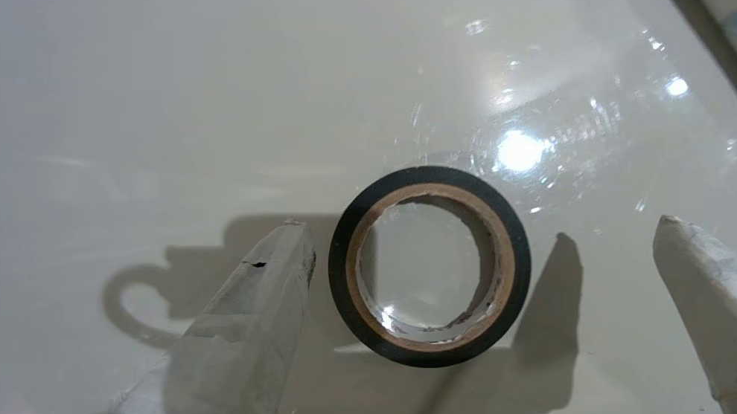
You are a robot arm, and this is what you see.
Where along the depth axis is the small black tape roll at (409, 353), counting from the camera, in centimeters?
16.8 centimeters.
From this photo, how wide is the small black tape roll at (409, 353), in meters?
0.070 meters.
